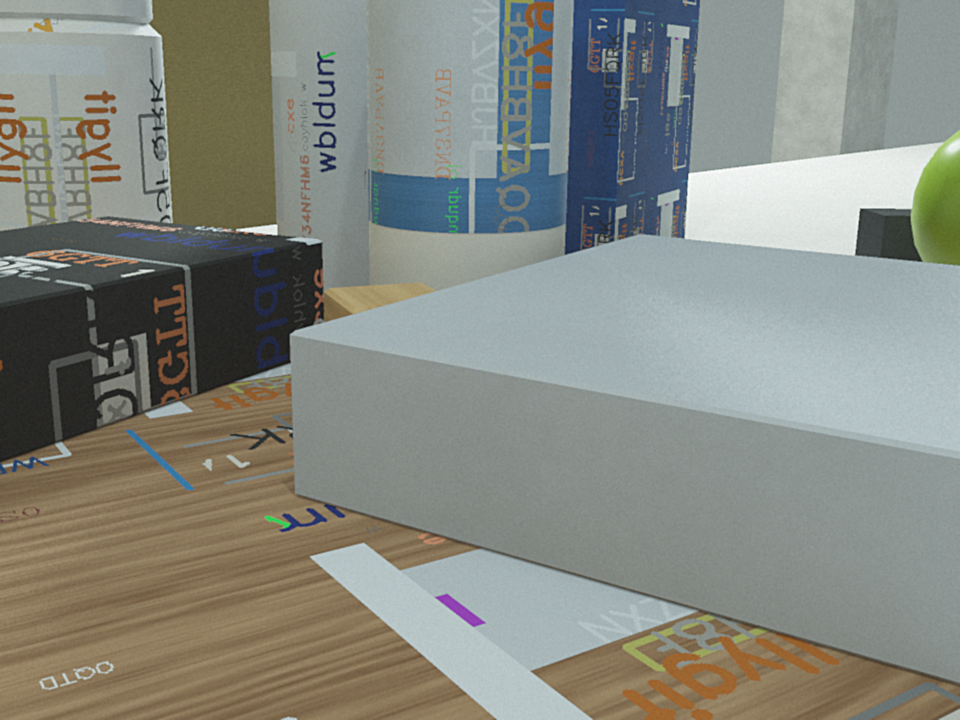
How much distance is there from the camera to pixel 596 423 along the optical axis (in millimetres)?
177

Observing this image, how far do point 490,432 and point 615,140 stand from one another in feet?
0.929

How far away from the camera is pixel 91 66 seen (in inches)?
16.31

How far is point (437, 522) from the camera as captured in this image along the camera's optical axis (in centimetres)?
20.0

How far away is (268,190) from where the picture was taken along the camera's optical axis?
16.688 ft

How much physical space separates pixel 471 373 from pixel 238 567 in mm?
53

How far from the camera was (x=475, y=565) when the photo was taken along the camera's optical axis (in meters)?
0.190

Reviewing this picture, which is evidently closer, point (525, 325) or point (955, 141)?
point (525, 325)

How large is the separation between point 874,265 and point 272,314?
0.546ft

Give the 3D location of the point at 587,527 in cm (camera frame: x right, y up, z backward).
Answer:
(1.8, -2.8, -18.3)

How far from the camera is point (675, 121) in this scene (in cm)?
51.0

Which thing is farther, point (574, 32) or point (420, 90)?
point (574, 32)

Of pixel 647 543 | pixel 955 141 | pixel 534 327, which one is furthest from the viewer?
pixel 955 141

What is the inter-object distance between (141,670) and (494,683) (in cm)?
5.1

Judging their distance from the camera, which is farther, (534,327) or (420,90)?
(420,90)

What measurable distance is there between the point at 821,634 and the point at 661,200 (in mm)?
364

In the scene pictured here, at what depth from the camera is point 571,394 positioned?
0.587 feet

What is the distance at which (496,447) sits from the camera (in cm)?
18.9

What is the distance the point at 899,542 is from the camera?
15.5 cm

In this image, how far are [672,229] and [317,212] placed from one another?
0.715ft

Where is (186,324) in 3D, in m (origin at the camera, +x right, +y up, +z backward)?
(-0.075, 0.009, -0.278)

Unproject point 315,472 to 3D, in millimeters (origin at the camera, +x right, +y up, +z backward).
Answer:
(-33, -22, -215)

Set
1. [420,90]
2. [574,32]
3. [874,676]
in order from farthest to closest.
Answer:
[574,32], [420,90], [874,676]
